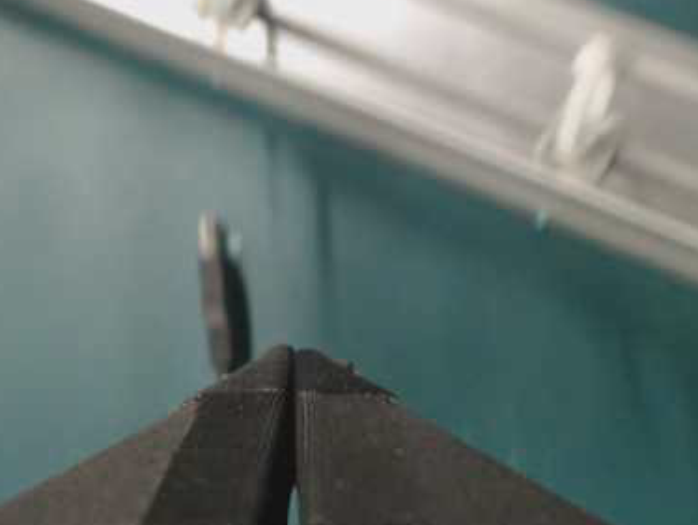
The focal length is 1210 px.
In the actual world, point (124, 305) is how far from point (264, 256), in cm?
4.6cm.
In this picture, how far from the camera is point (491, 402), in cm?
35.4cm.
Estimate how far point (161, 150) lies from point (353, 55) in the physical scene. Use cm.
7.0cm.
